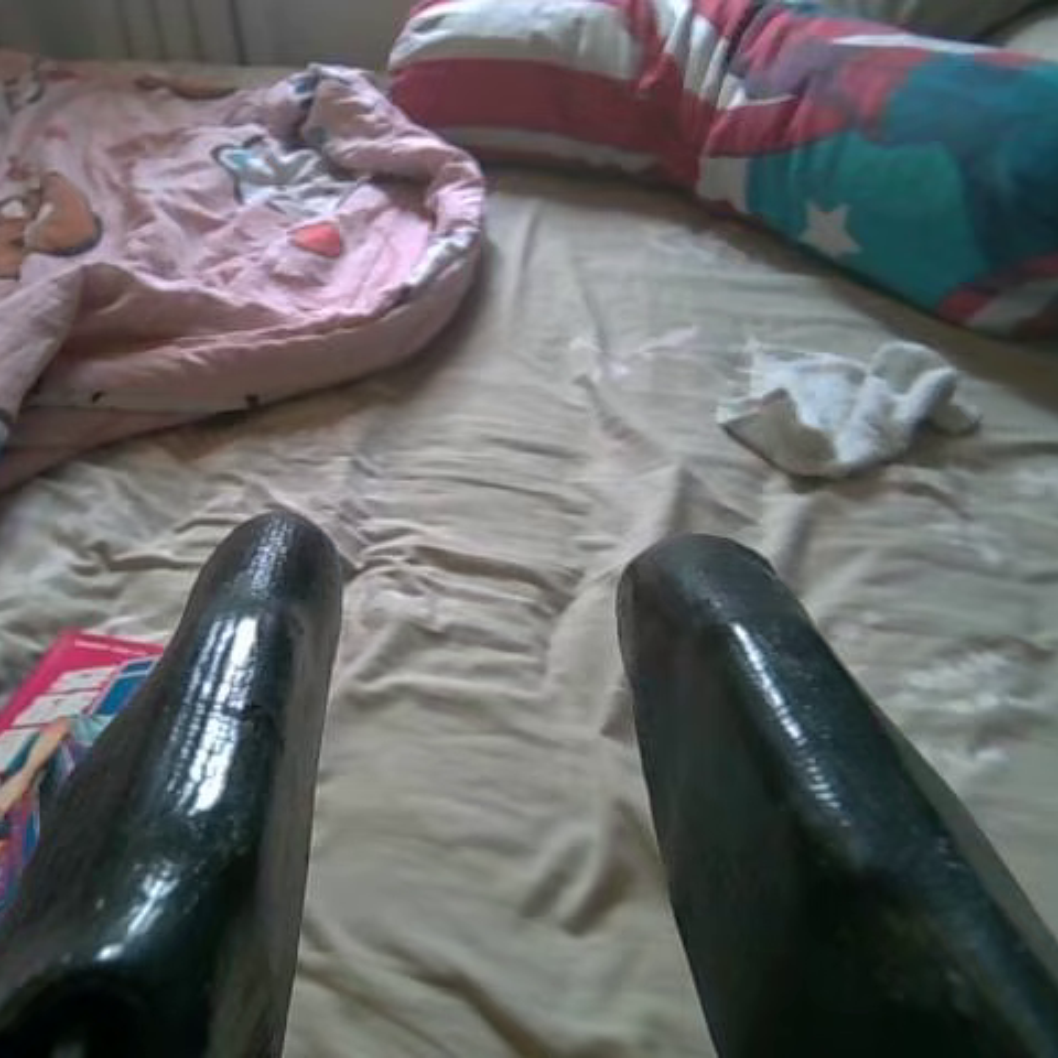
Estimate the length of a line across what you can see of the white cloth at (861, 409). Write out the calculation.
Physical span ≈ 19.8 cm
Edge pixels: (717, 407), (975, 411)
Span in the image = sqrt((975 - 717)^2 + (411 - 407)^2) = 258 px
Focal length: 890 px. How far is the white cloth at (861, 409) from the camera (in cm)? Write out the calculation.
Depth = focal length * physical span / span in the image = 890 * 19.8 / 258 = 68.3 cm
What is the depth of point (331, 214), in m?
0.963
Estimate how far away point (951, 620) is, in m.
0.550
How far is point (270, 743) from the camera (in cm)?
6.4
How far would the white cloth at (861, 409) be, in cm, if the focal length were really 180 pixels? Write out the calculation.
Depth = focal length * physical span / span in the image = 180 * 19.8 / 258 = 13.8 cm
